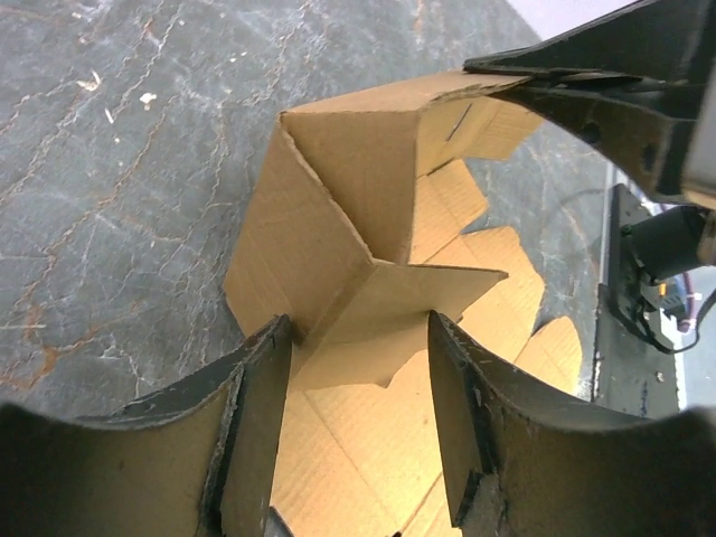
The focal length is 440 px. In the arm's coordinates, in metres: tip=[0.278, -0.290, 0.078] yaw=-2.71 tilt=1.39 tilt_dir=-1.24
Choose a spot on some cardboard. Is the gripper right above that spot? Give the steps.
Cardboard: pixel (366, 189)
Spot straight below the gripper: (358, 326)
Error right in the picture: about -0.021 m
Error up in the picture: about 0.021 m
Picture right, in the arm's axes = (cos(yaw), sin(yaw)) = (cos(-2.71), sin(-2.71)) = (-0.908, -0.418)
Picture up, in the arm's axes = (-sin(yaw), cos(yaw)) = (0.418, -0.908)
Move = error right * picture right + error up * picture up = -0.021 * (-0.908, -0.418) + 0.021 * (0.418, -0.908) = (0.028, -0.010) m
Goal = tip + move = (0.278, -0.290) + (0.028, -0.010) = (0.306, -0.300) m
Distance to move = sqrt(0.028^2 + (-0.010)^2) = 0.030 m
Lined up (within 0.02 m)? 0.030 >= 0.02, so no
